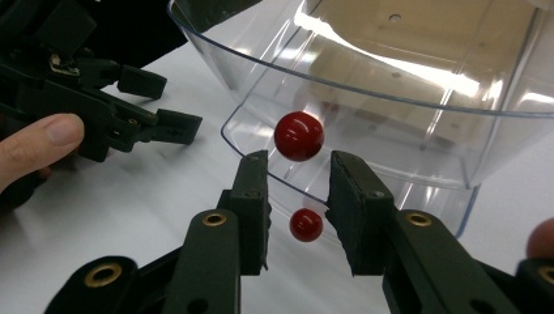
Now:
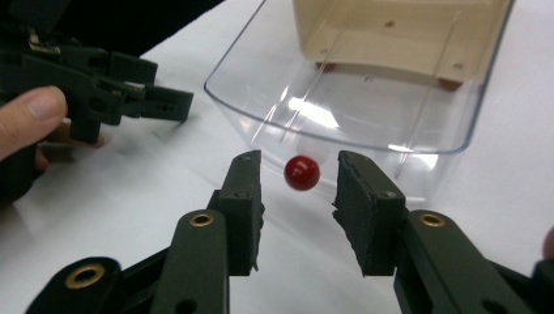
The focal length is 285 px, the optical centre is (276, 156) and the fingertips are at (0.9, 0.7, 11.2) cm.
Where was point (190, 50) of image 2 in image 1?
[197, 64]
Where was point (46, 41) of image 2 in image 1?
[65, 60]
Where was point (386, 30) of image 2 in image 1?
[392, 79]
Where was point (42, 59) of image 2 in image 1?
[64, 85]
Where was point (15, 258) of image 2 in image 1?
[15, 270]
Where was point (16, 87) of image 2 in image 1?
[35, 109]
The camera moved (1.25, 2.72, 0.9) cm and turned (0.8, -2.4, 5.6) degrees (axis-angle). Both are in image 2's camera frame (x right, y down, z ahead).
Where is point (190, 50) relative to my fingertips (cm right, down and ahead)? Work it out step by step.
Same point in image 1: (197, 64)
Lens distortion: small
Corrected for the turn = (197, 64) rotated by (-0.8, 2.4, -5.6) degrees = (202, 77)
Disparity in y = 77 - 50 = 27 px
Pixels from centre = 77 - 156 = -79 px
Depth = (focal length · move down - pixels from centre · move ahead) / disparity = (285 · 2.72 - (-79) · 0.9) / 27 = (775.2 - (-71.1)) / 27 = 846.3 / 27 = 31.3 cm
Right of the camera = (x - centre x) · depth / focal length = (190 - 276) · 31.3 / 285 = -9.4 cm
Down from the camera = (y - centre y) · depth / focal length = (50 - 156) · 31.3 / 285 = -11.6 cm
Offset = (right, down, depth) - fingertips = (-9.4, -11.6, 31.3) - (0.9, 0.7, 11.2) = (-10.3, -12.3, 20.1) cm
Would closing now pinch that exact spot? no
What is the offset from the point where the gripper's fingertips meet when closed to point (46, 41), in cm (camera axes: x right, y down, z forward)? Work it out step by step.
Same point in image 1: (65, 60)
Lens distortion: small
Corrected for the turn = (65, 60) rotated by (-0.8, 2.4, -5.6) degrees = (76, 87)
Disparity in y = 87 - 41 = 46 px
Pixels from centre = 87 - 156 = -69 px
Depth = (focal length · move down - pixels from centre · move ahead) / disparity = (285 · 2.72 - (-69) · 0.9) / 46 = (775.2 - (-62.1)) / 46 = 837.3 / 46 = 18.2 cm
Right of the camera ≈ -14.9 cm
Down from the camera ≈ -7.4 cm
Offset = (right, down, depth) - fingertips = (-14.9, -7.4, 18.2) - (0.9, 0.7, 11.2) = (-15.8, -8.1, 7.0) cm
Would closing now pinch that exact spot? no
